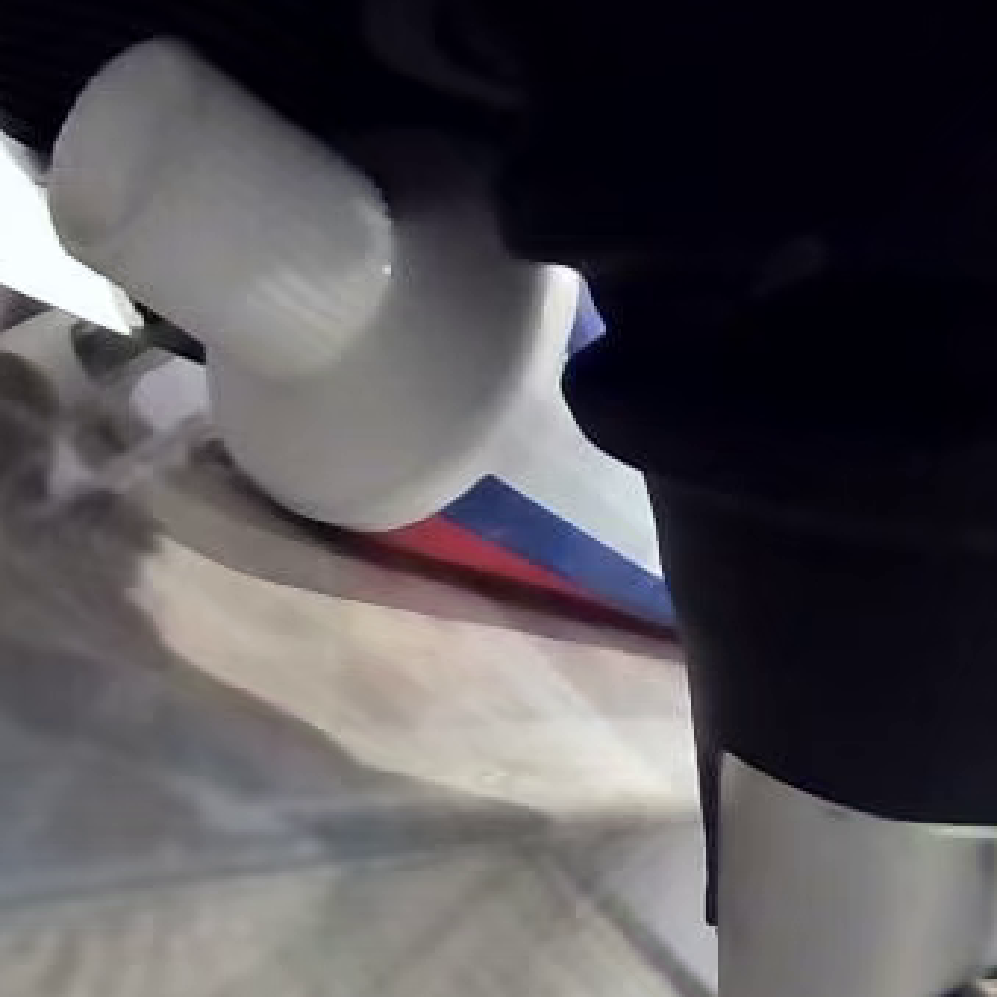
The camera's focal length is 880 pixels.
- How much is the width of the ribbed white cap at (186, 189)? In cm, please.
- 1.9 centimeters.
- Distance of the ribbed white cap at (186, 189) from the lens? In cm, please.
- 6.6 centimeters.
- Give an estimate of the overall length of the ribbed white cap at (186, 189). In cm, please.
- 2.9 centimeters.
